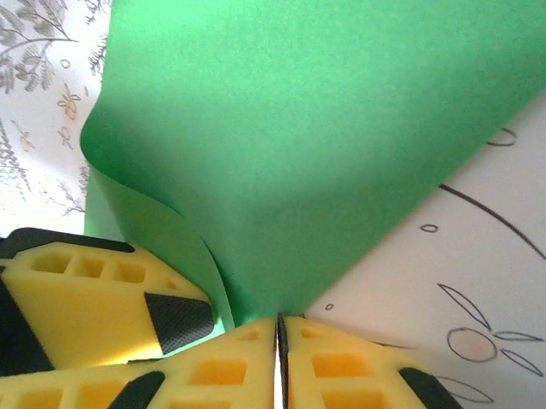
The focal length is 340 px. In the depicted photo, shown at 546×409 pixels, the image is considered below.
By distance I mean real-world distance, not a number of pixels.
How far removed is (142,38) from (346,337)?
0.094 metres

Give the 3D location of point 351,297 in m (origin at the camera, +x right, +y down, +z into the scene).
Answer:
(0.019, 0.022, 0.080)

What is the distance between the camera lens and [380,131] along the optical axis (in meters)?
0.062

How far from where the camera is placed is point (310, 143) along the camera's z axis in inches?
2.80

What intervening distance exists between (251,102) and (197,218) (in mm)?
44

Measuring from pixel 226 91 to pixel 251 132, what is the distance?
1.2 cm

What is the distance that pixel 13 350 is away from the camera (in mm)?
105

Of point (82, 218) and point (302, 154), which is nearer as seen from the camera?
point (302, 154)

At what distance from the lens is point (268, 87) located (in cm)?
7.3

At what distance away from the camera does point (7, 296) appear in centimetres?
9.7

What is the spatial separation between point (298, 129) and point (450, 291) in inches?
1.77

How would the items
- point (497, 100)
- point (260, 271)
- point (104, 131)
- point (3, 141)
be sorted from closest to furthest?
point (497, 100), point (260, 271), point (104, 131), point (3, 141)

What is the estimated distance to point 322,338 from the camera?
7.6 cm

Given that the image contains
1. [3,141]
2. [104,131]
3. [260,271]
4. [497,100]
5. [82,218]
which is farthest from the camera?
[3,141]

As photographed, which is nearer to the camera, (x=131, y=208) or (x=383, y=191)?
(x=383, y=191)

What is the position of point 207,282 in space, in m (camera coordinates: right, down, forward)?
(-0.022, 0.026, 0.112)

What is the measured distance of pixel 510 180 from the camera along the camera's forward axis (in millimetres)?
53

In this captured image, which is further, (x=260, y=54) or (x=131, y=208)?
(x=131, y=208)

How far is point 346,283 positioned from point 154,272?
68 mm

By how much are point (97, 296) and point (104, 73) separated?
71mm

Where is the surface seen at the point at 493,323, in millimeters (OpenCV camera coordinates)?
(42, 22, 62)

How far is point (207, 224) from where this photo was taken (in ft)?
0.338

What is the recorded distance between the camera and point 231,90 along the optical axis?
8.0 cm
